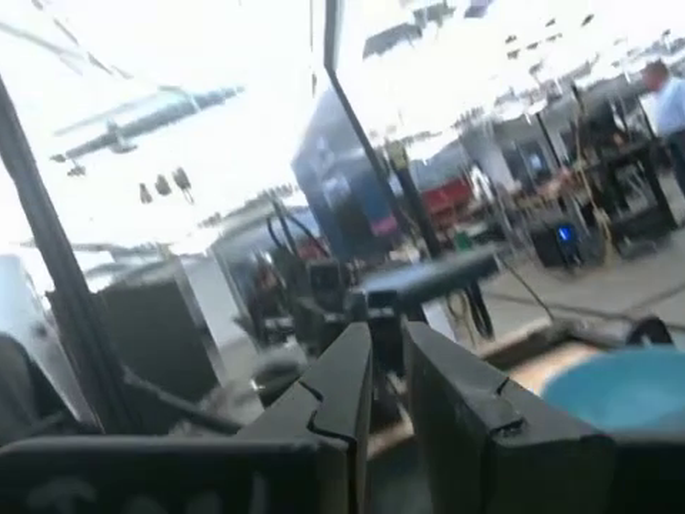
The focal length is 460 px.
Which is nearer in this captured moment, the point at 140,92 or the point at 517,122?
the point at 140,92

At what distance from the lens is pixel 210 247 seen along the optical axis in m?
4.348

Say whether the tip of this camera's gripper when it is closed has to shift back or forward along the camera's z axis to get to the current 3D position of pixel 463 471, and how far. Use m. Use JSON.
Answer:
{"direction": "back", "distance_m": 0.038}

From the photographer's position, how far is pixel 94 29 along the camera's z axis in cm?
326.3

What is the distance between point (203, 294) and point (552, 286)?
326.7 cm

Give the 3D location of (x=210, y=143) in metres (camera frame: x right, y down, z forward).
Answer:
(-1.202, -1.031, 4.214)

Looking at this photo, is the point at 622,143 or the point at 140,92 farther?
the point at 622,143

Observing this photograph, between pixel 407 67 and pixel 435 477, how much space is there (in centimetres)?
498.4

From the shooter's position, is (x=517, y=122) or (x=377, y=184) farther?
(x=517, y=122)

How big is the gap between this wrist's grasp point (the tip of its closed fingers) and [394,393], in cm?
72.0

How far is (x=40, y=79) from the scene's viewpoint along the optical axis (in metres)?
3.350

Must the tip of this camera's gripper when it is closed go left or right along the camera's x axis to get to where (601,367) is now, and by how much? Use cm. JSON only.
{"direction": "right", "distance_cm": 26.8}

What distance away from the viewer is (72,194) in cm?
411.1

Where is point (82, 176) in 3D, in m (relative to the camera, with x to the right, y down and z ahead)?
(-2.315, -0.716, 4.093)

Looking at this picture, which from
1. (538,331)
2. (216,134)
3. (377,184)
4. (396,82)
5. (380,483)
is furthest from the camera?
(396,82)

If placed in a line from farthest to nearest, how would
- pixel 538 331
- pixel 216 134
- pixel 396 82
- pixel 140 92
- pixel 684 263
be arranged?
pixel 396 82 > pixel 216 134 > pixel 140 92 > pixel 684 263 > pixel 538 331

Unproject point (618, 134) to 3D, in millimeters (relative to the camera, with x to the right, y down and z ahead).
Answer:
(2524, -1116, 4220)

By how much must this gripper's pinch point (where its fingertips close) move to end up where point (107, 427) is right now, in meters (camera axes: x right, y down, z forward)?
(-0.382, 0.251, 0.617)

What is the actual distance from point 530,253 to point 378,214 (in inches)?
171.27

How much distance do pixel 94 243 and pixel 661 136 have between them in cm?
510.7

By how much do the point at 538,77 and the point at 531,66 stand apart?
0.139m

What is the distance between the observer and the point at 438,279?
114.5cm

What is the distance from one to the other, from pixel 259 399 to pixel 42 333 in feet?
11.751

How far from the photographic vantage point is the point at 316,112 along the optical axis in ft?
4.091

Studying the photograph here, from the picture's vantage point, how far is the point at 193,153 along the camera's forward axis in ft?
13.797

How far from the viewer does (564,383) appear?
1.603 ft

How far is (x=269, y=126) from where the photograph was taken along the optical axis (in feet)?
13.932
